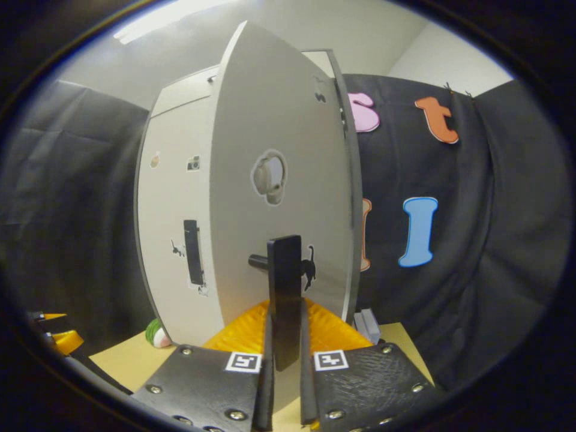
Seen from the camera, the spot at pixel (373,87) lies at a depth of 623 mm.
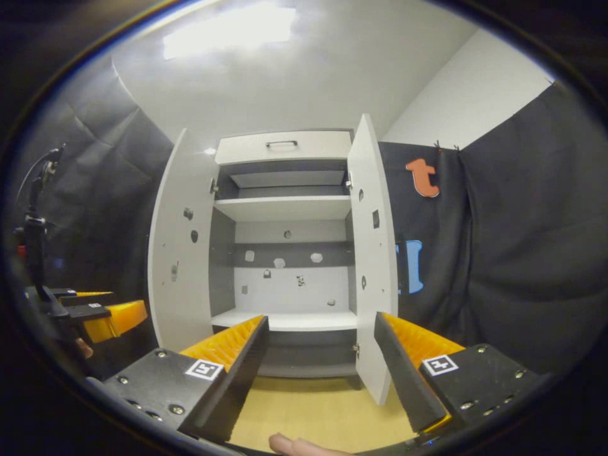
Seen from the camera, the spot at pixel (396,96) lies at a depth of 1895 mm.
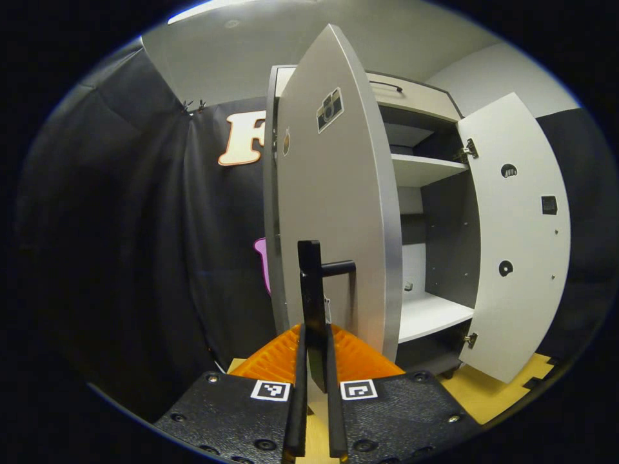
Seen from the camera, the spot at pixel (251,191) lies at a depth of 731 mm.
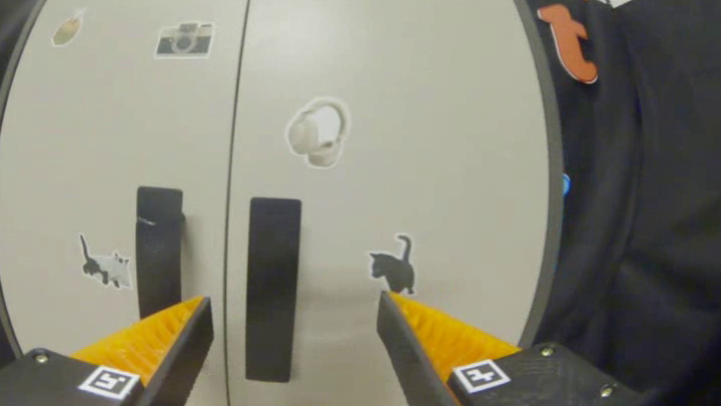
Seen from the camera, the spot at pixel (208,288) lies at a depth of 206 mm.
